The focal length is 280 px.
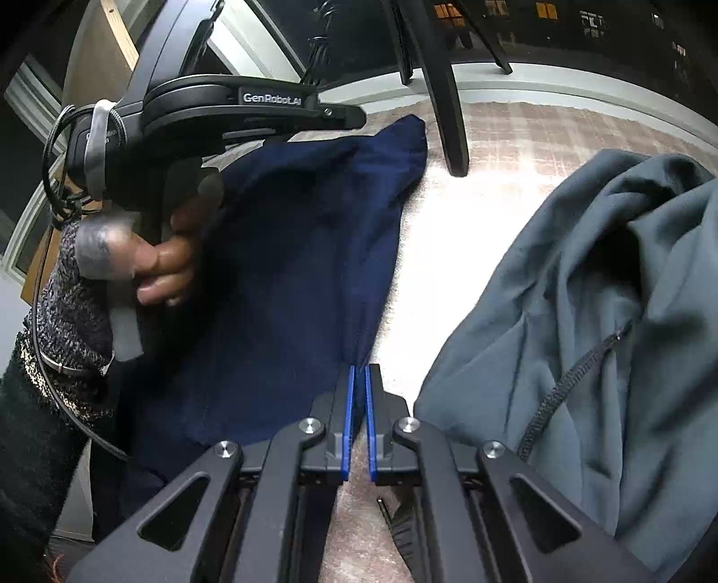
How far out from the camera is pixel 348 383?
99 millimetres

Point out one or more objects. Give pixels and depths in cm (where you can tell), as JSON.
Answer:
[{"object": "crumpled grey zip garment", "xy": [606, 314]}, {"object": "black tripod leg", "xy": [449, 98], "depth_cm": 12.9}]

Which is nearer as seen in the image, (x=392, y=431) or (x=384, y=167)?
(x=392, y=431)

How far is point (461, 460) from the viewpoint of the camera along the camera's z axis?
63 millimetres

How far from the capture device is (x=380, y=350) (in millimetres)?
140

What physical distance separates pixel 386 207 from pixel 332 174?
0.182 ft

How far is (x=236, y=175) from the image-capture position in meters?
0.210

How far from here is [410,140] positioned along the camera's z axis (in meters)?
0.189

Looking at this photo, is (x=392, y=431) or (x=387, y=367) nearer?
(x=392, y=431)

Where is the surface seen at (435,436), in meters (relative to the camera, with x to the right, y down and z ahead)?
(0.022, 0.038, 0.070)

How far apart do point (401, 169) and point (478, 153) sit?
0.207 ft

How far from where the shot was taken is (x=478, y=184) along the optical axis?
161mm

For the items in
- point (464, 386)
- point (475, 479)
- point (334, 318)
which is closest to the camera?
point (475, 479)

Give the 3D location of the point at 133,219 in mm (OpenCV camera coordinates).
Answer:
(-101, -37, 88)

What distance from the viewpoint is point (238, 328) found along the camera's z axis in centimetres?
15.7

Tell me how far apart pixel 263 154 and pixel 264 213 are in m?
0.073

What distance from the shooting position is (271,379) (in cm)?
13.7

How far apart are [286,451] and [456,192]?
17.3 centimetres
